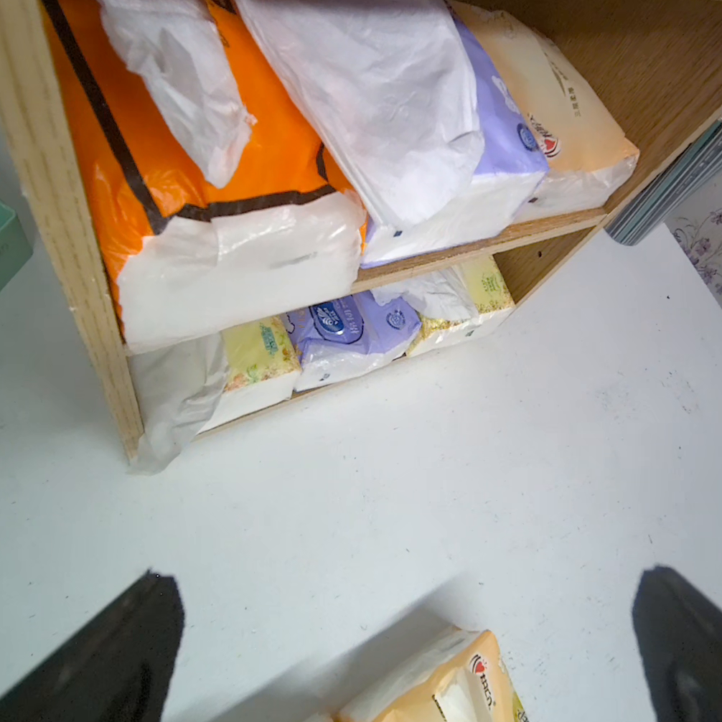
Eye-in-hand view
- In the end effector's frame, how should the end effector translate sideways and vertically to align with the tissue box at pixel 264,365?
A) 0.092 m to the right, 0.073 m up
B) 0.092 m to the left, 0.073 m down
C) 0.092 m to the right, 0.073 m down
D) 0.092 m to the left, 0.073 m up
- B) 0.092 m to the left, 0.073 m down
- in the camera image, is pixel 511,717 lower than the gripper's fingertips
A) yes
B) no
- A) yes
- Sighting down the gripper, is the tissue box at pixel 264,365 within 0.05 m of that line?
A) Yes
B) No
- B) No
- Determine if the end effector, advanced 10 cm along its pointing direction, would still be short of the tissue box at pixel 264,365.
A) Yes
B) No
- A) Yes
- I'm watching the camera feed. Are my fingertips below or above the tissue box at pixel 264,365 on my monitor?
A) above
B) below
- B) below
